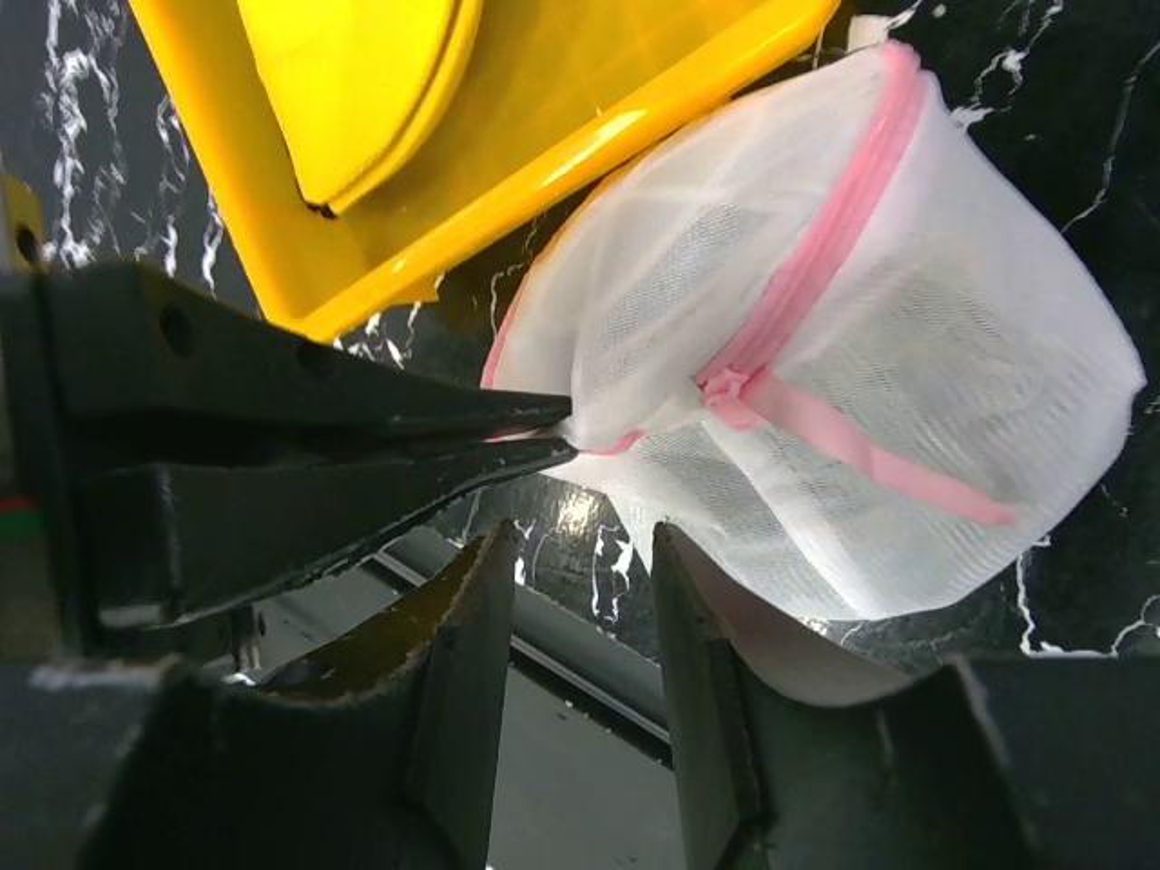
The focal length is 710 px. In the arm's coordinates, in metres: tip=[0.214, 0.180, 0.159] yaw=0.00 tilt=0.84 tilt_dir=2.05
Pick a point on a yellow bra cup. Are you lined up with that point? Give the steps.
Yellow bra cup: at (359, 73)
Going straight down, the gripper lands at: (682, 479)
Gap right in the image ~ -0.142 m
Gap up in the image ~ 0.142 m
Image right, in the arm's axes = (cos(yaw), sin(yaw)) = (cos(0.00), sin(0.00)) = (1.000, 0.000)
Image up, in the arm's axes = (-sin(yaw), cos(yaw)) = (0.000, 1.000)
Move = gap right * image right + gap up * image up = -0.142 * (1.000, 0.000) + 0.142 * (0.000, 1.000) = (-0.142, 0.142) m
Goal = tip + move = (0.214, 0.180) + (-0.142, 0.142) = (0.072, 0.322) m
Length of the move = sqrt((-0.142)**2 + 0.142**2) = 0.201 m
Lined up (within 0.02 m)? 0.201 >= 0.02, so no
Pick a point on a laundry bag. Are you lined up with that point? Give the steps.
Laundry bag: at (836, 357)
Going straight down, the gripper lands at: (682, 479)
Gap right in the image ~ 0.044 m
Gap up in the image ~ 0.036 m
Image right, in the arm's axes = (cos(yaw), sin(yaw)) = (cos(0.00), sin(0.00)) = (1.000, 0.000)
Image up, in the arm's axes = (-sin(yaw), cos(yaw)) = (0.000, 1.000)
Move = gap right * image right + gap up * image up = 0.044 * (1.000, 0.000) + 0.036 * (0.000, 1.000) = (0.044, 0.036) m
Goal = tip + move = (0.214, 0.180) + (0.044, 0.036) = (0.258, 0.216) m
Length of the move = sqrt(0.044**2 + 0.036**2) = 0.057 m
Lined up (within 0.02 m)? 0.057 >= 0.02, so no
